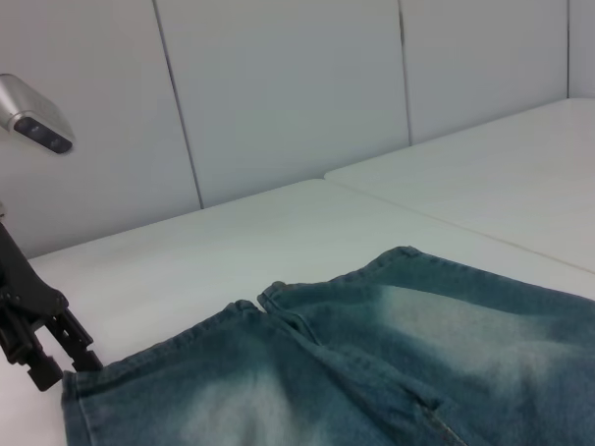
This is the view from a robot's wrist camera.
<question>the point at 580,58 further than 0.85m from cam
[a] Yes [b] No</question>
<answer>a</answer>
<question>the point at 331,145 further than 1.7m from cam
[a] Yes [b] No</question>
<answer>b</answer>
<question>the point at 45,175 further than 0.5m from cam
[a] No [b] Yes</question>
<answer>b</answer>
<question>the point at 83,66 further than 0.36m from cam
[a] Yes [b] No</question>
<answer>a</answer>
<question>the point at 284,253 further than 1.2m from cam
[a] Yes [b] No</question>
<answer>b</answer>
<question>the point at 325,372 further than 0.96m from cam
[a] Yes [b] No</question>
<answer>b</answer>
